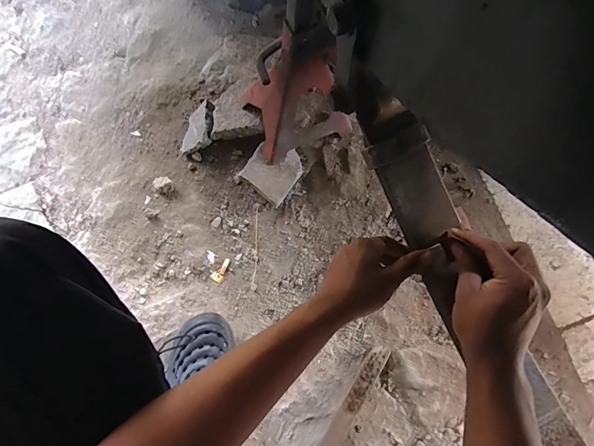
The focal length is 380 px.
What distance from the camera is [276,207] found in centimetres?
73.5

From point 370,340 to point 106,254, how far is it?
51.4cm

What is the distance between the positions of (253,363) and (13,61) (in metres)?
0.908

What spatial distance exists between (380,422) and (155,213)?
55.4 centimetres

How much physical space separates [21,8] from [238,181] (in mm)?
662

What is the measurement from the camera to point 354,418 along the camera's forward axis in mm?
611

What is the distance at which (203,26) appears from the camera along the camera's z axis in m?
0.874

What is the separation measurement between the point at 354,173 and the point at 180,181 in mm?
346

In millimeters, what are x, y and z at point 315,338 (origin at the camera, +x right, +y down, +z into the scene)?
(17, 110, 362)

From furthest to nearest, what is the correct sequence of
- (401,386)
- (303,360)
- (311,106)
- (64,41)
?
(64,41), (311,106), (401,386), (303,360)

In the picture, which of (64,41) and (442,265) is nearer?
(442,265)

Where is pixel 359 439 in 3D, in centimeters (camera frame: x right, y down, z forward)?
(10.1, 35.3, 61.2)

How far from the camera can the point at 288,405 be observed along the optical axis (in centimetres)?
63.3

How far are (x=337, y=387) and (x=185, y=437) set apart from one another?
1.283ft

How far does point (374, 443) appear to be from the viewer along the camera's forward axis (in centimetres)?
60.9

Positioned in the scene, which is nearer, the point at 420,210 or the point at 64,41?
the point at 420,210

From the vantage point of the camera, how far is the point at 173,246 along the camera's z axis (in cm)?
72.3

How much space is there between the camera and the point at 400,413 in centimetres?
61.9

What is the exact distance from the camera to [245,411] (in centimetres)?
32.7

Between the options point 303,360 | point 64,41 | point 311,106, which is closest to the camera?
point 303,360

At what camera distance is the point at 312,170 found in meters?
0.749

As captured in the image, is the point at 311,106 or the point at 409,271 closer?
the point at 409,271

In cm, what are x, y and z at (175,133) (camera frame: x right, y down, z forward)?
(-25.3, -18.7, 79.7)
